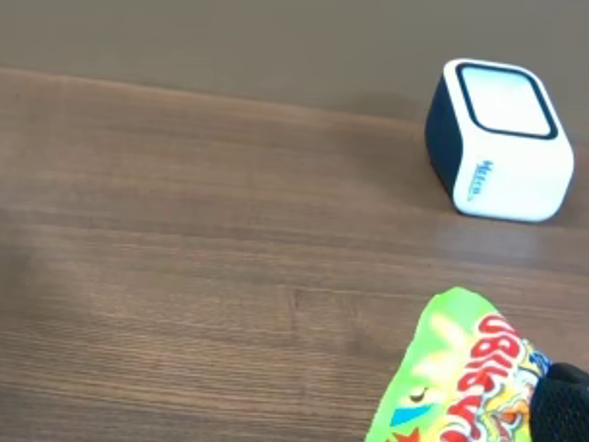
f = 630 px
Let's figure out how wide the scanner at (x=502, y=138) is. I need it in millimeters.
114 millimeters

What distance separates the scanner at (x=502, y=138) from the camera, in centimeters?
47.4 centimeters

